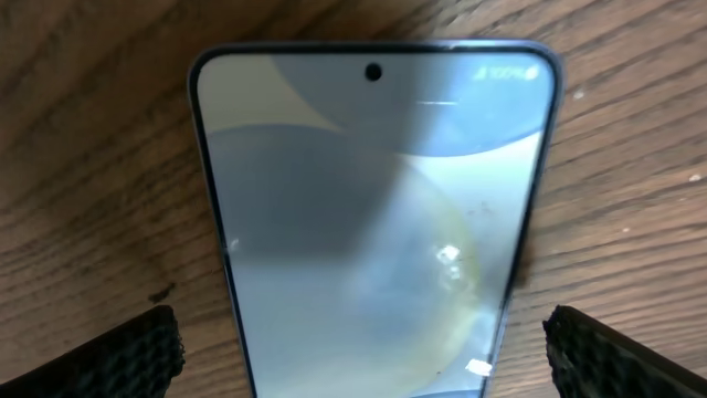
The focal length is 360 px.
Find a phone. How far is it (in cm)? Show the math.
Pixel: (370, 221)
Edge pixels: (215, 218), (528, 218)
Apparent size = 528 − 215 = 313 px
Real size ≈ 8.1 cm
Depth = focal length × real size ÷ apparent size = 360 × 8.1 ÷ 313 = 9.3 cm
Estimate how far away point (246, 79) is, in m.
0.08
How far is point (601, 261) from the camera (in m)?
0.10
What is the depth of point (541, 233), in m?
0.10
